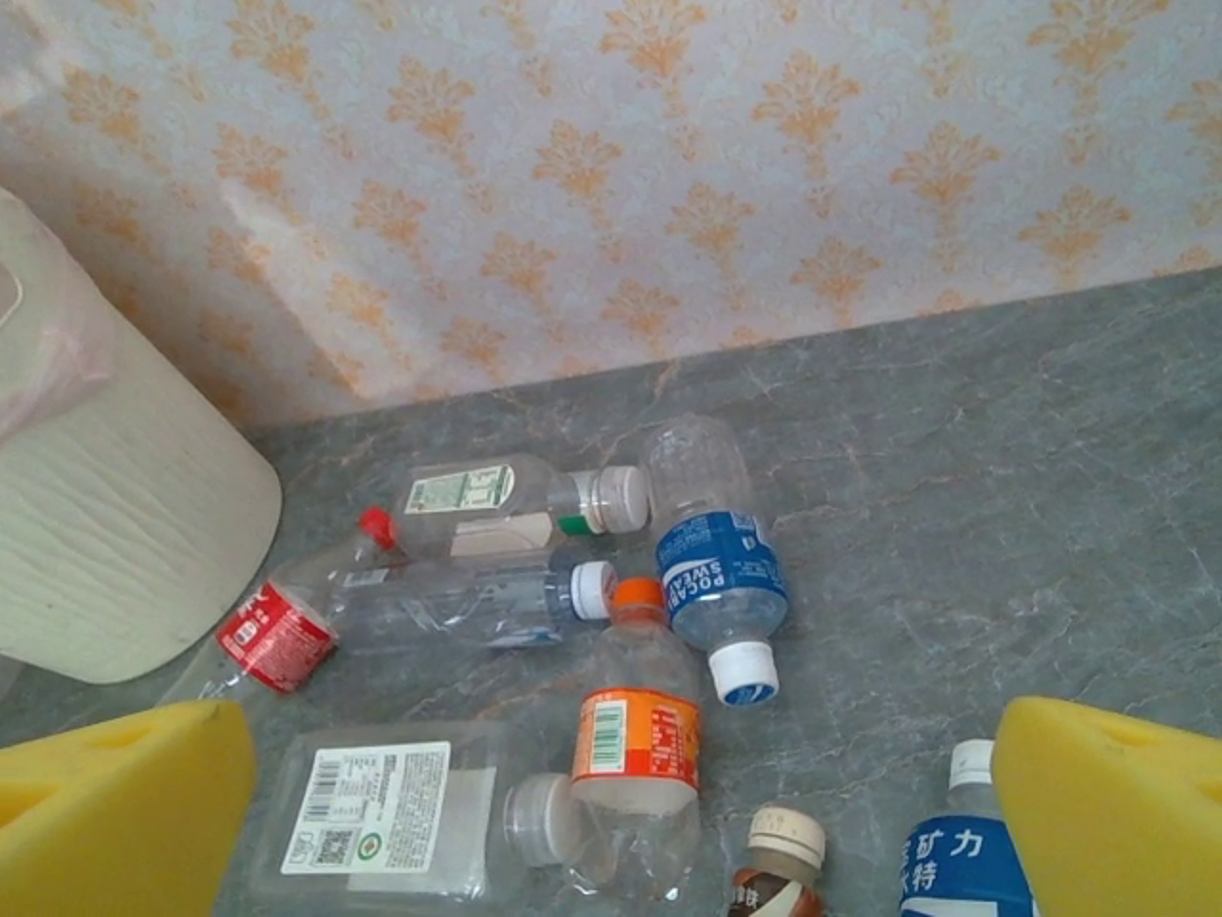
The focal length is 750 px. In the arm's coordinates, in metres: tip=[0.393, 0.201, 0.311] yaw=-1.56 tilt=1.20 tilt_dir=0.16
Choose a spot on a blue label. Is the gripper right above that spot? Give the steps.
Blue label: pixel (716, 562)
Going straight down, the gripper lands: below the image
Gap right in the image: about -0.035 m
Gap up in the image: about 0.167 m
Image right, in the arm's axes = (cos(yaw), sin(yaw)) = (cos(-1.56), sin(-1.56)) = (0.011, -1.000)
Image up, in the arm's axes = (-sin(yaw), cos(yaw)) = (1.000, 0.011)
Move = gap right * image right + gap up * image up = -0.035 * (0.011, -1.000) + 0.167 * (1.000, 0.011) = (0.167, 0.037) m
Goal = tip + move = (0.393, 0.201) + (0.167, 0.037) = (0.560, 0.238) m
Length of the move = sqrt(0.167^2 + 0.037^2) = 0.171 m
Lined up (within 0.02 m)? 0.171 >= 0.02, so no
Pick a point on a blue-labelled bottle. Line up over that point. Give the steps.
Blue-labelled bottle: pixel (955, 862)
Going straight down, the gripper lands: below the image
Gap right in the image: about 0.038 m
Gap up in the image: about 0.030 m
Image right, in the arm's axes = (cos(yaw), sin(yaw)) = (cos(-1.56), sin(-1.56)) = (0.011, -1.000)
Image up, in the arm's axes = (-sin(yaw), cos(yaw)) = (1.000, 0.011)
Move = gap right * image right + gap up * image up = 0.038 * (0.011, -1.000) + 0.030 * (1.000, 0.011) = (0.030, -0.038) m
Goal = tip + move = (0.393, 0.201) + (0.030, -0.038) = (0.423, 0.163) m
Length of the move = sqrt(0.030^2 + (-0.038)^2) = 0.048 m
Lined up to begin with (within 0.02 m)? 0.048 >= 0.02, so no
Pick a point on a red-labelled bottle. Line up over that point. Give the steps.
Red-labelled bottle: pixel (289, 619)
Going straight down, the gripper lands: below the image
Gap right in the image: about -0.310 m
Gap up in the image: about 0.192 m
Image right, in the arm's axes = (cos(yaw), sin(yaw)) = (cos(-1.56), sin(-1.56)) = (0.011, -1.000)
Image up, in the arm's axes = (-sin(yaw), cos(yaw)) = (1.000, 0.011)
Move = gap right * image right + gap up * image up = -0.310 * (0.011, -1.000) + 0.192 * (1.000, 0.011) = (0.189, 0.312) m
Goal = tip + move = (0.393, 0.201) + (0.189, 0.312) = (0.582, 0.513) m
Length of the move = sqrt(0.189^2 + 0.312^2) = 0.365 m
Lined up to begin with (within 0.02 m)? 0.365 >= 0.02, so no
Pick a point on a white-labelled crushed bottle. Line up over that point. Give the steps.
White-labelled crushed bottle: pixel (411, 805)
Going straight down, the gripper lands: below the image
Gap right in the image: about -0.201 m
Gap up in the image: about 0.074 m
Image right, in the arm's axes = (cos(yaw), sin(yaw)) = (cos(-1.56), sin(-1.56)) = (0.011, -1.000)
Image up, in the arm's axes = (-sin(yaw), cos(yaw)) = (1.000, 0.011)
Move = gap right * image right + gap up * image up = -0.201 * (0.011, -1.000) + 0.074 * (1.000, 0.011) = (0.072, 0.202) m
Goal = tip + move = (0.393, 0.201) + (0.072, 0.202) = (0.465, 0.403) m
Length of the move = sqrt(0.072^2 + 0.202^2) = 0.214 m
Lined up to begin with (within 0.02 m)? 0.214 >= 0.02, so no
